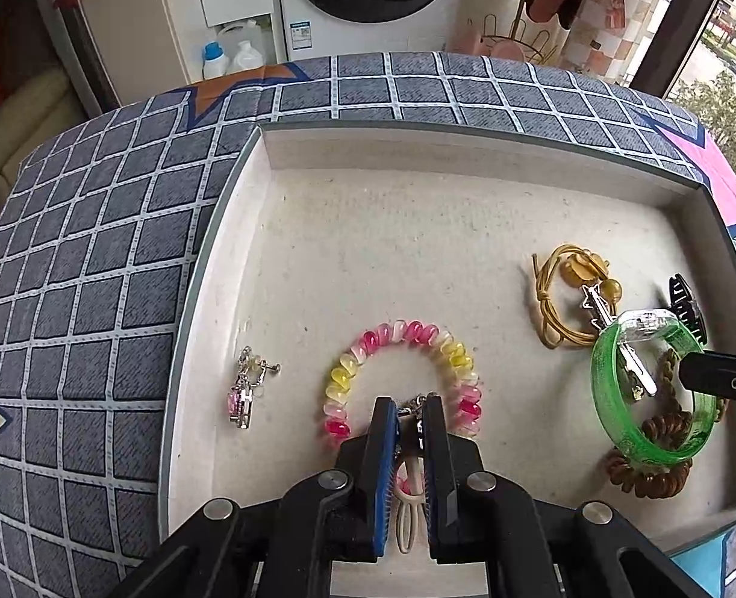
**Which would the camera see as farther away: the point at x=676, y=134 or the point at x=396, y=545?**
point at x=676, y=134

**Identify whichever of the point at x=362, y=398 and the point at x=427, y=262 lies farther from the camera.**
point at x=427, y=262

**How far does the camera sit from the point at x=453, y=496, in meters? Number only.**
0.067

**Can you tell if the point at x=305, y=82 is closer to the camera than the point at x=703, y=500? (Y/N)**
N.

**How far would I have to move to get from the point at x=427, y=262 to the point at x=305, y=82 in a straight line, in meters? Number only.**
0.188

**If I drew a straight line from the point at x=362, y=398 to the point at x=396, y=545, how long would it be, in meters? Number only.**
0.063

